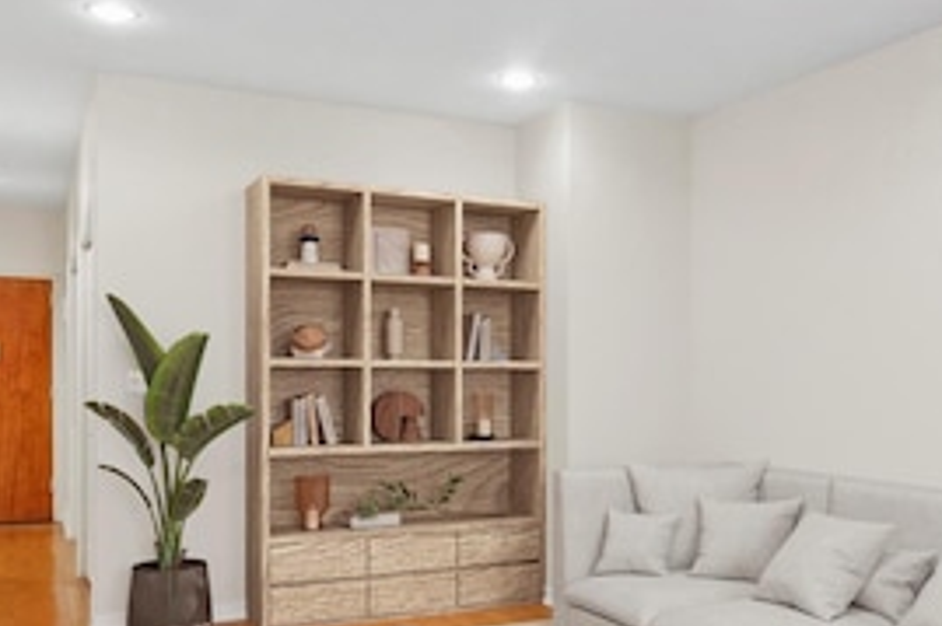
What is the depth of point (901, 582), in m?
3.701
